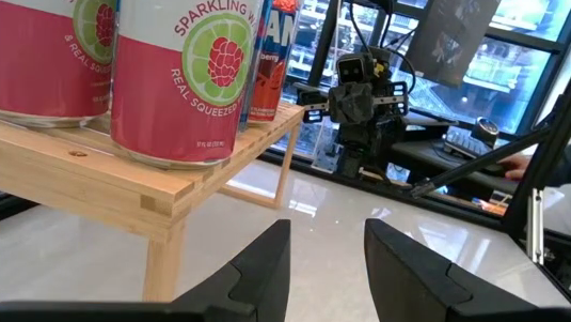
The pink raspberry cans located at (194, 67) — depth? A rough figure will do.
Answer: roughly 15 centimetres
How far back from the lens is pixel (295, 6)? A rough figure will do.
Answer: roughly 29 centimetres
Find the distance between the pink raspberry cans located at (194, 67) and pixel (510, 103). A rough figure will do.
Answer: roughly 378 centimetres
